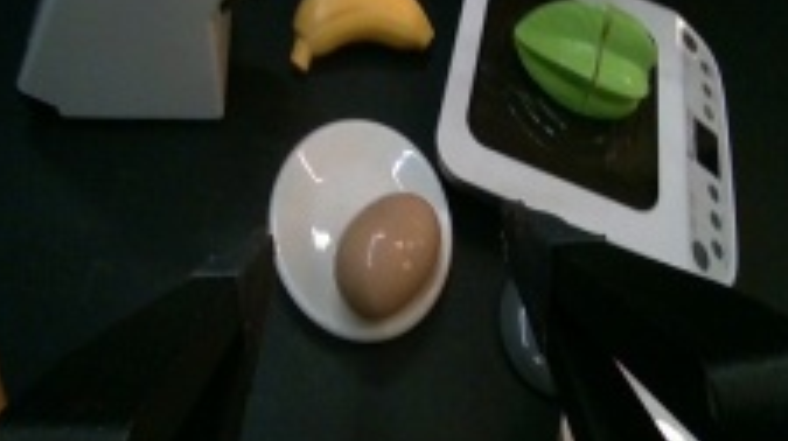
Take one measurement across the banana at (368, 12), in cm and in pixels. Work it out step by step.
True size ≈ 7.7 cm
Edge pixels: (296, 25), (417, 4)
Size in the image = sqrt((417 - 296)^2 + (25 - 4)^2) = 123 px
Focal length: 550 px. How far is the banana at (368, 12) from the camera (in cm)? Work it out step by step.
Depth = focal length * true size / size in the image = 550 * 7.7 / 123 = 34.4 cm
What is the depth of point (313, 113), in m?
0.335
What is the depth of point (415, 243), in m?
0.269
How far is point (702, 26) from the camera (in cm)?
41.2
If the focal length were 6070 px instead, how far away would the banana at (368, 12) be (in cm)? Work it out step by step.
Depth = focal length * true size / size in the image = 6070 * 7.7 / 123 = 380.0 cm
